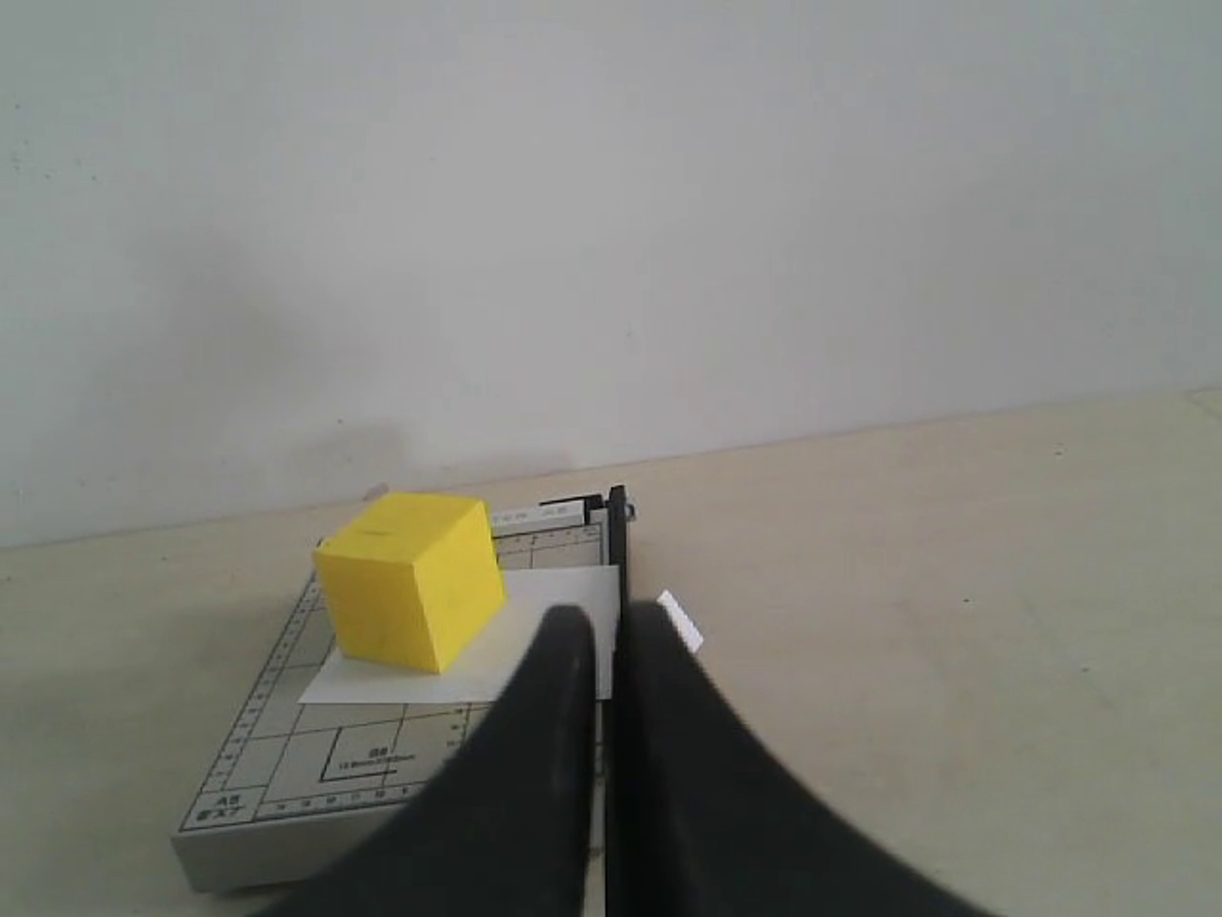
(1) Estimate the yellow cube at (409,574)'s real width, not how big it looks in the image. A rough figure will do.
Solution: around 8 cm
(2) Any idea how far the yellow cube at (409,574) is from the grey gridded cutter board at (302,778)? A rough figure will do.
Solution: around 9 cm
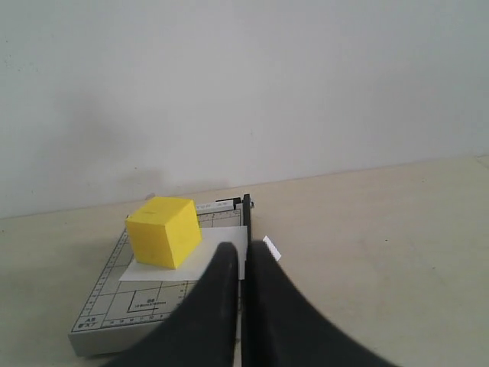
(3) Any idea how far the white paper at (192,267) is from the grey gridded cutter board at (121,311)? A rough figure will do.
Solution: around 9 cm
